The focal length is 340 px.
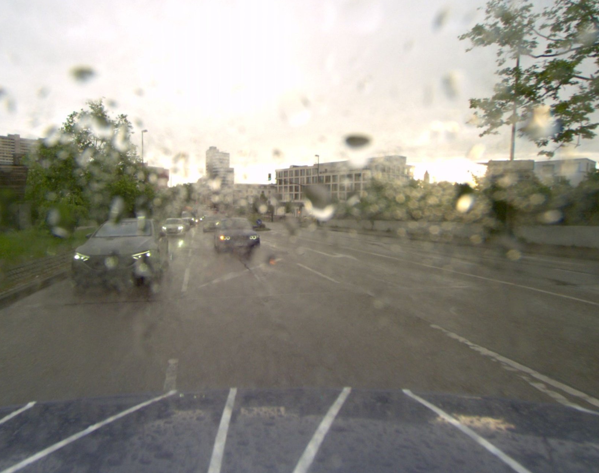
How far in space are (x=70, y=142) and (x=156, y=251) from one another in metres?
36.6

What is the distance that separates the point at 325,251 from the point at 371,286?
7035mm

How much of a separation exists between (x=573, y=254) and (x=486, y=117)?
6.18 m

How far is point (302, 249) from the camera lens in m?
15.5

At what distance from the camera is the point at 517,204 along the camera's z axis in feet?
71.3

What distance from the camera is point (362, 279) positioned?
28.9 ft

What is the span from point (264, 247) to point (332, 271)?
6.79 m

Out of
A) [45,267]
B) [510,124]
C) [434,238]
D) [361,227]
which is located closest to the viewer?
[45,267]

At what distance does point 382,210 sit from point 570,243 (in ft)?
59.9

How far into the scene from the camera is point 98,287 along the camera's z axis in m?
7.15

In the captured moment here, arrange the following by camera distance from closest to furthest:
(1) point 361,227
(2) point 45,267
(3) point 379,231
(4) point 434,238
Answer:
(2) point 45,267 → (4) point 434,238 → (3) point 379,231 → (1) point 361,227

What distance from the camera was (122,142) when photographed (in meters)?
36.7

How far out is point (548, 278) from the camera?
965 cm

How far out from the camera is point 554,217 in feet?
57.1

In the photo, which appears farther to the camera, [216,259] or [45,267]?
[216,259]

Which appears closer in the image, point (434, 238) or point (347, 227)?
point (434, 238)

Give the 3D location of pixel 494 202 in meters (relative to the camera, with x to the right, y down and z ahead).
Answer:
(10.34, -1.93, 21.02)

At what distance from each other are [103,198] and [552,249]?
3445 centimetres

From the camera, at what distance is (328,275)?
9.04 m

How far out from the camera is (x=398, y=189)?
78309mm

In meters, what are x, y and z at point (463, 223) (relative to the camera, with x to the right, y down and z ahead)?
(9.38, -0.84, 22.56)

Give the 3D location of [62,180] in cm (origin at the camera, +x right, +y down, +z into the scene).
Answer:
(-2565, -599, 3181)

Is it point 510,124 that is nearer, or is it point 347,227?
point 510,124
